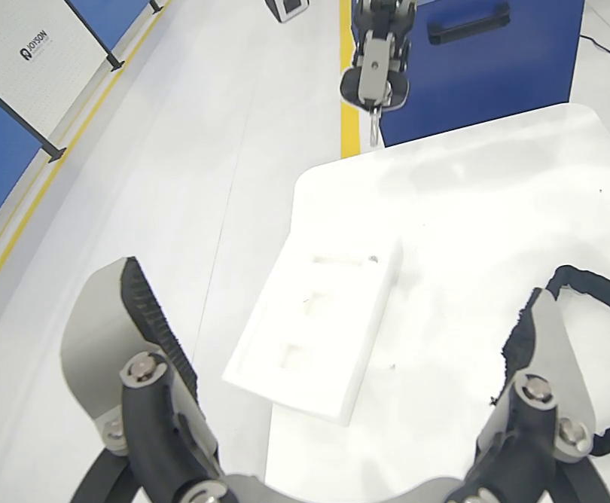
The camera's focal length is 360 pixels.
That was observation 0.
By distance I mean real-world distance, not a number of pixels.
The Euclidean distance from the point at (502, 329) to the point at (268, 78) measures 8 ft.
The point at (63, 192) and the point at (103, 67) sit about 6 ft from each other.
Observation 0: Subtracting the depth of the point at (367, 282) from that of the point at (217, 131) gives 6 ft.
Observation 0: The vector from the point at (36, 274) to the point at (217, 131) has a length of 5 ft.
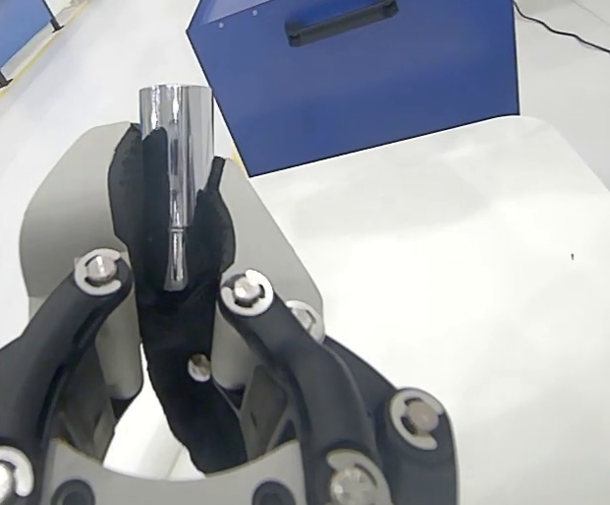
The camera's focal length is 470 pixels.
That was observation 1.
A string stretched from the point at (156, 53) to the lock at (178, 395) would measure 11 ft.
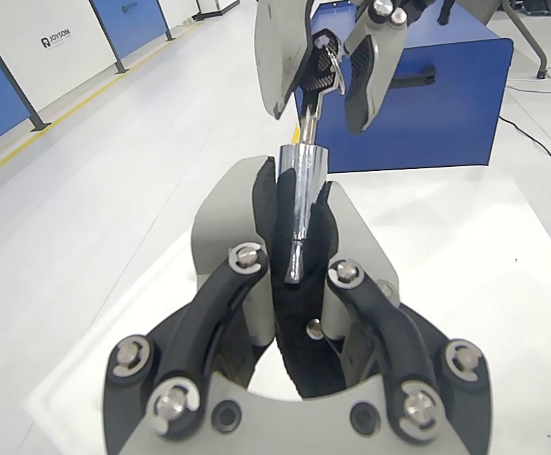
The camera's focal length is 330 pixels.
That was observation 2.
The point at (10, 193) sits 7 ft from the camera.
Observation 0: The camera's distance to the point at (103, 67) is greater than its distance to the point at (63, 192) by 4 ft.
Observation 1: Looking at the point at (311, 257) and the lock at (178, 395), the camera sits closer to the lock at (178, 395).
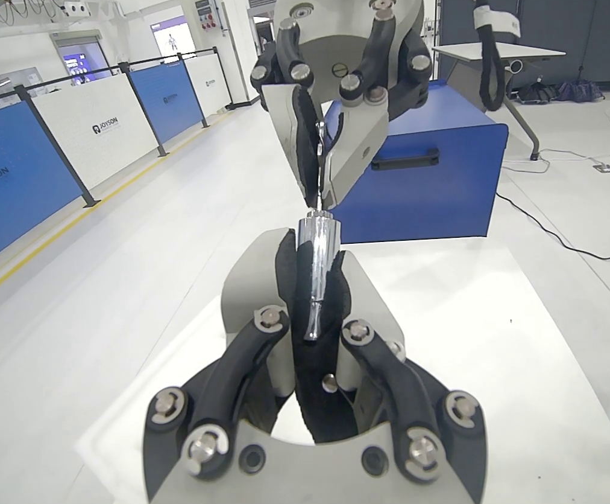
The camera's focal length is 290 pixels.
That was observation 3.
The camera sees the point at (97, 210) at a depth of 9 ft.
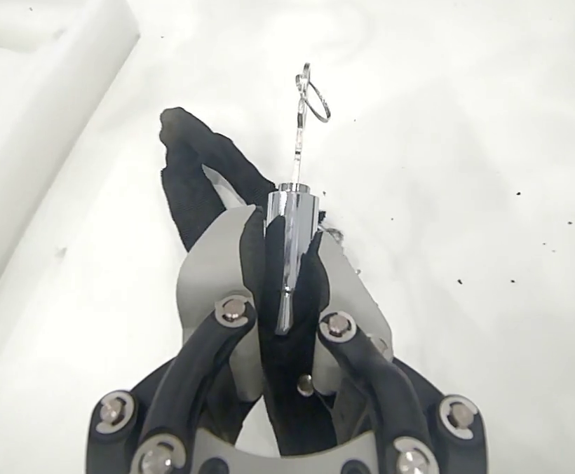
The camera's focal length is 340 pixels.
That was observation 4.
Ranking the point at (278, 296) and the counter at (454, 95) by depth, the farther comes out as the counter at (454, 95).
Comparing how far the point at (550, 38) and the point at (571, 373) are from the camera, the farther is the point at (550, 38).
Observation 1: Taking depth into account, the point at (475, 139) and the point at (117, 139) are 2 ft apart.
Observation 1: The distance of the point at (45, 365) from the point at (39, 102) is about 12 ft.
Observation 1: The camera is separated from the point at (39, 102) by 10 ft.
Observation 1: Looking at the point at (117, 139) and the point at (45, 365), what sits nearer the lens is the point at (45, 365).
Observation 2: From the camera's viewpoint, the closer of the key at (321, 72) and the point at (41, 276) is the key at (321, 72).
